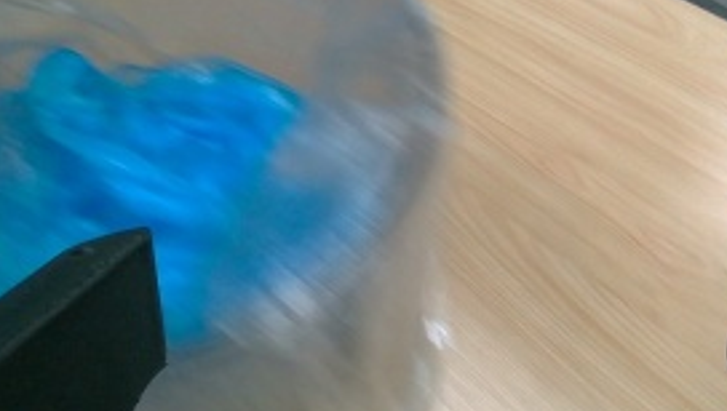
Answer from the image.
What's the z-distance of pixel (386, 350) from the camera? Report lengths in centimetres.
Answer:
roughly 27.2 centimetres
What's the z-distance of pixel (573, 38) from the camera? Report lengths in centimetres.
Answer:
roughly 40.8 centimetres
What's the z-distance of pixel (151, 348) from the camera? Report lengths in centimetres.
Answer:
roughly 8.4 centimetres
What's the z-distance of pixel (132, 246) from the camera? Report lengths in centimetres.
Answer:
roughly 7.9 centimetres
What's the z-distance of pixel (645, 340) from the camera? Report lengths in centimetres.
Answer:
roughly 27.5 centimetres
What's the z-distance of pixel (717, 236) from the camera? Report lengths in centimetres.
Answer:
roughly 31.1 centimetres
